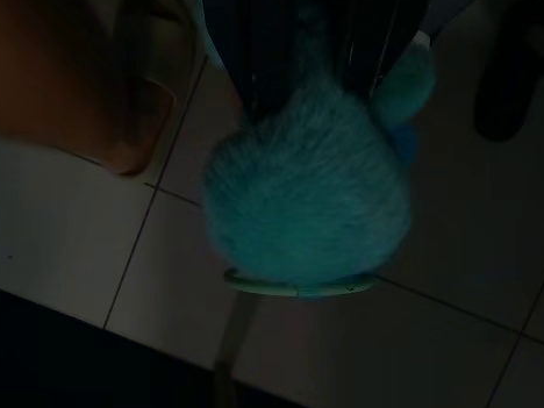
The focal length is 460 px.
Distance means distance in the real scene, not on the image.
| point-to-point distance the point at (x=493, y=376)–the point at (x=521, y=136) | 15.4 in. |
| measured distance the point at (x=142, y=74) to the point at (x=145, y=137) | 3.2 in. |
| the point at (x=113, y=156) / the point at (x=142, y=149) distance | 1.7 in. |
